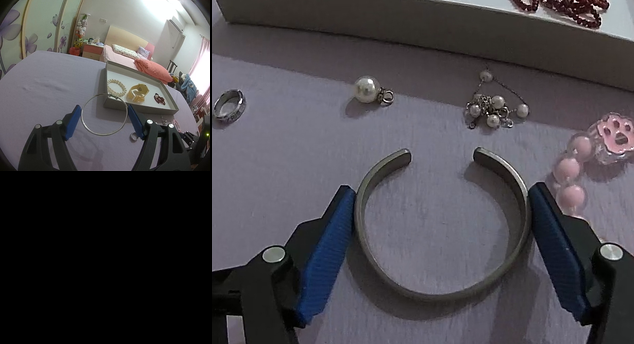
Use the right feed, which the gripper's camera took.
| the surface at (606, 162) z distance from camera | 128 mm |
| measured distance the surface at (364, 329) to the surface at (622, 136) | 136 mm |
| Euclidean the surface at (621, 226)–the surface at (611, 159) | 31 mm |
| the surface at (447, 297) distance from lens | 107 mm |
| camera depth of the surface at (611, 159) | 126 mm |
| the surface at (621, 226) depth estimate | 116 mm |
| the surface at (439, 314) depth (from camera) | 108 mm |
